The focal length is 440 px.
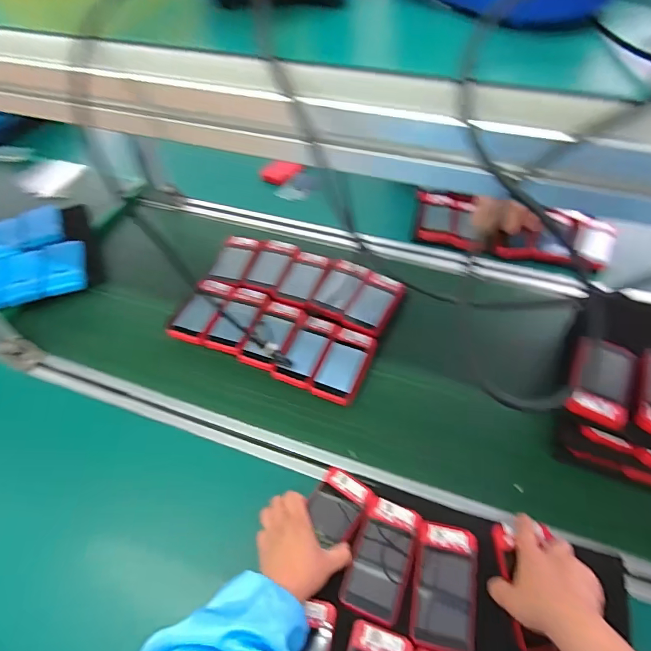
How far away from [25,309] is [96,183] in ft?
1.156

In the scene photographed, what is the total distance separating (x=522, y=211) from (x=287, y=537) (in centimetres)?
67.6

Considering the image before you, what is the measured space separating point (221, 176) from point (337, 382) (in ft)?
1.892

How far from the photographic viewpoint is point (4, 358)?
0.694 metres

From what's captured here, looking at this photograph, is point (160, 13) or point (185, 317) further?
point (185, 317)

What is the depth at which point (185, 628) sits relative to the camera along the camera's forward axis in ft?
1.139

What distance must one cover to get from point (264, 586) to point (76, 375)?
0.476 metres

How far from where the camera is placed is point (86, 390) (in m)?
0.683

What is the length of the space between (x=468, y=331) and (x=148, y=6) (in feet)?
2.332

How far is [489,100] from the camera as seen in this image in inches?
8.07

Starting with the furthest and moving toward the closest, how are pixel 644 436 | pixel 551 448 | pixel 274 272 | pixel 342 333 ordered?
pixel 274 272 → pixel 342 333 → pixel 551 448 → pixel 644 436

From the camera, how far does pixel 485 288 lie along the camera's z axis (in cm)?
81.8

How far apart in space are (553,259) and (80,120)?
29.70 inches

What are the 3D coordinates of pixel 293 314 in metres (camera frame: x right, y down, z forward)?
(-0.052, -0.018, 0.712)

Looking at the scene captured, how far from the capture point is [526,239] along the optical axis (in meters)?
0.816

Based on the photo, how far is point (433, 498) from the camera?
56.8 cm

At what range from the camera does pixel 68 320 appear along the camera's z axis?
2.589 feet

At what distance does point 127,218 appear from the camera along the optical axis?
909 mm

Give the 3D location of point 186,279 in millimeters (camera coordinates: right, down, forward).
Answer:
(-278, -92, 884)

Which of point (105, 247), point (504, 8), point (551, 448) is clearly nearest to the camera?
point (504, 8)

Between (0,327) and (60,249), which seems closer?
(0,327)

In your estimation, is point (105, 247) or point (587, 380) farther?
point (105, 247)

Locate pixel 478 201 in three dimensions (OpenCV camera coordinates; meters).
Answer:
(0.288, -0.233, 0.830)
